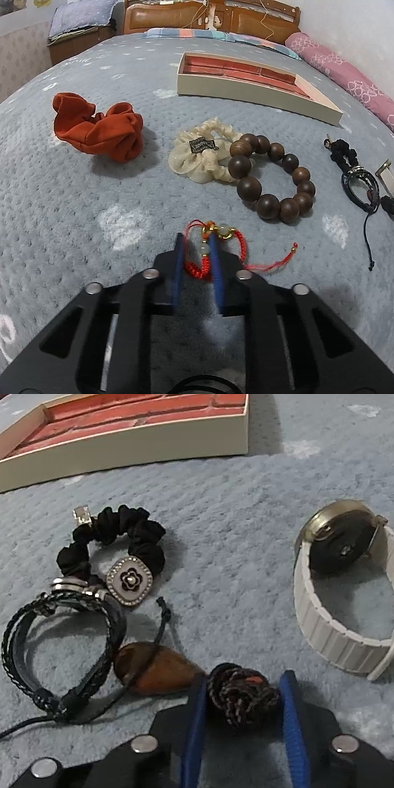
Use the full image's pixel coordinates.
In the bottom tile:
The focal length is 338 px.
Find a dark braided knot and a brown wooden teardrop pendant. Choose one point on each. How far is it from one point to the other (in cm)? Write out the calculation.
Dark braided knot: pixel (241, 699), depth ≈ 11.1 cm
Brown wooden teardrop pendant: pixel (153, 666), depth ≈ 13.0 cm
Difference in the image plane ≈ 3.6 cm
Depth difference = 13.0 − 11.1 = 1.9 cm
Straight-line distance = √(difference in the image plane² + depth difference²) = √(3.6² + 1.9²) = 4.1 cm
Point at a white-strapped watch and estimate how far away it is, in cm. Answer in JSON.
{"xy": [313, 617], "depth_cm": 12.3}
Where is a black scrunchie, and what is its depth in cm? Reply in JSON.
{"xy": [136, 539], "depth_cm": 17.0}
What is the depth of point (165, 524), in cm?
20.2
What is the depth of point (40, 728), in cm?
11.6
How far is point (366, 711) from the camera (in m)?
0.112
